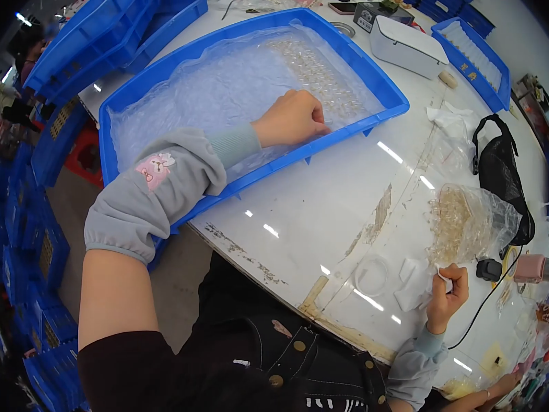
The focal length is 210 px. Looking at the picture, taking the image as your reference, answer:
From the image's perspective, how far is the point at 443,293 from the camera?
0.735 feet

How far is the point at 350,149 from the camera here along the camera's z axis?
1.150 ft

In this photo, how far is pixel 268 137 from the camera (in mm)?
252

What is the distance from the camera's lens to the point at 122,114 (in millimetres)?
372

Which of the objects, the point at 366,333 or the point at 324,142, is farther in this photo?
the point at 366,333

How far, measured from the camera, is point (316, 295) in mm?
319

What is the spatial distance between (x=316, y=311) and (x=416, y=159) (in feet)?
1.124

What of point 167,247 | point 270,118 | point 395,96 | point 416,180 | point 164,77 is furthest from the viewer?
point 167,247

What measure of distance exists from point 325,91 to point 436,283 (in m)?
0.397

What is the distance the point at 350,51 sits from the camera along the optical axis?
1.056 feet

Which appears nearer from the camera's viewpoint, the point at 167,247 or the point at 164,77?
the point at 164,77

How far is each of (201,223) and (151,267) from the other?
880mm

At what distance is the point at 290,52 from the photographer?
379 mm

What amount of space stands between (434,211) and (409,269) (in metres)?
0.125

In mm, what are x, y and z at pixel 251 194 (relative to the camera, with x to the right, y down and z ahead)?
(-38, -19, 348)

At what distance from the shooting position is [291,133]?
0.854 ft

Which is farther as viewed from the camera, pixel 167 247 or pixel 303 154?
pixel 167 247

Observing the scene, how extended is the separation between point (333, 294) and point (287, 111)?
0.287m

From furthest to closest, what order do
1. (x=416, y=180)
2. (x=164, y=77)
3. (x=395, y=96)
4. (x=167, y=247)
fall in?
(x=167, y=247)
(x=164, y=77)
(x=416, y=180)
(x=395, y=96)

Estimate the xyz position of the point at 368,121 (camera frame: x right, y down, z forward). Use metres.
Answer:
(0.143, -0.129, 0.282)

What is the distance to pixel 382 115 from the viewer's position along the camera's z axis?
28.3 cm

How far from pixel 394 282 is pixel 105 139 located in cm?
62.4

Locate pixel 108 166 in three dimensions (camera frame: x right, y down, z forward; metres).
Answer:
(-0.316, -0.078, 0.304)
